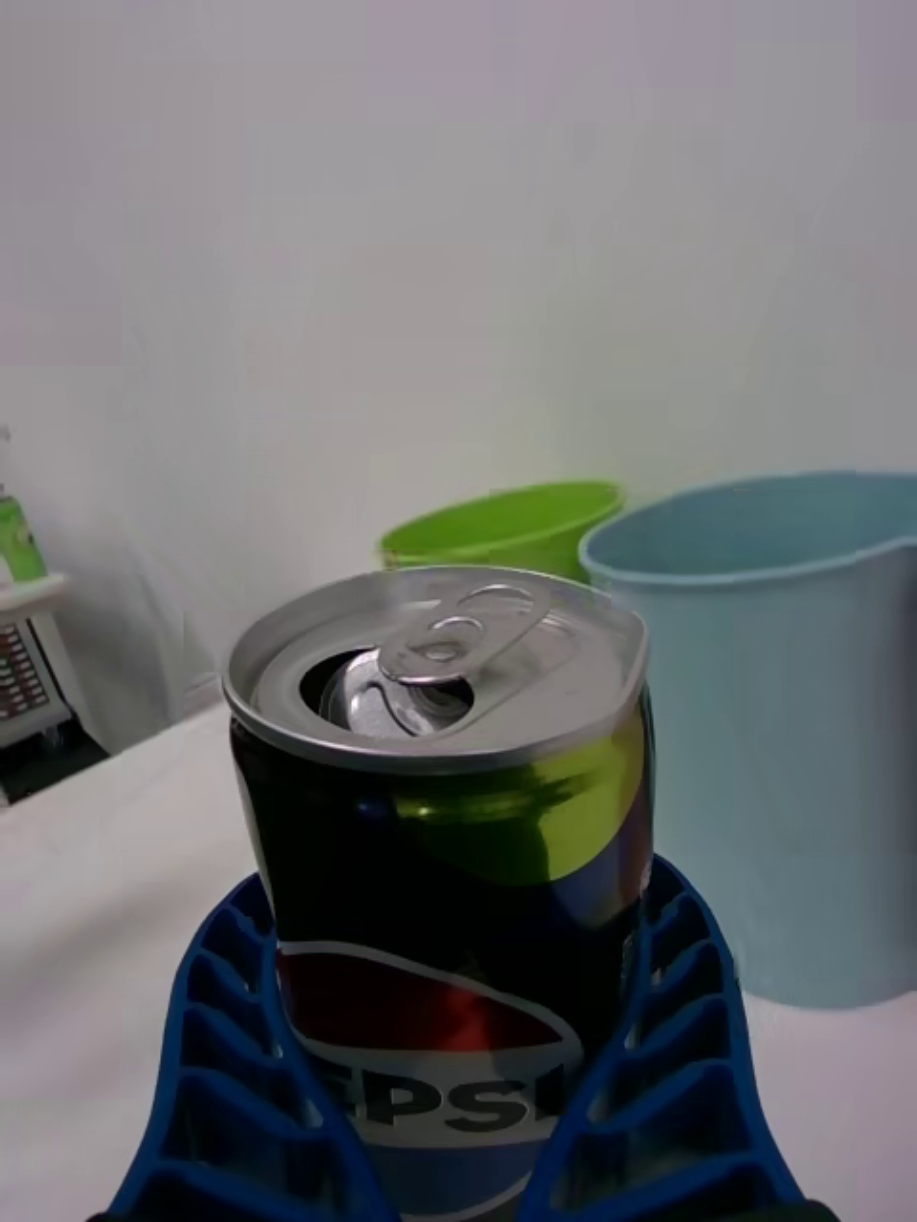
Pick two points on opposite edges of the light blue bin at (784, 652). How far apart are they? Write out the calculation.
Actual size ≈ 26.2 cm
Opposite edges: (748, 482), (748, 990)
Size in pixels = 990 − 482 = 508 px
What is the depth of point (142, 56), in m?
0.730
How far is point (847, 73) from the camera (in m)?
0.336
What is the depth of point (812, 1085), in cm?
31.8
